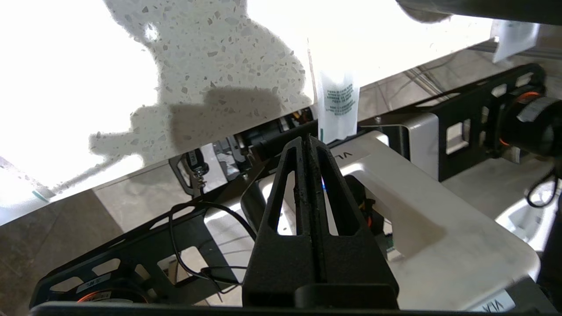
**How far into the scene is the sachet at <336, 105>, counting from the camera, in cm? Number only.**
18.5

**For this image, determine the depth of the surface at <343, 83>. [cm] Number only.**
18.3

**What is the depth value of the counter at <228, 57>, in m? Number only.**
0.169

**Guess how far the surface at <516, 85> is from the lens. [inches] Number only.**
17.7

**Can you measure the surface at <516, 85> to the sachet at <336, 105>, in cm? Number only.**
43.7

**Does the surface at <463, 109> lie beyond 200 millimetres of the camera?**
yes

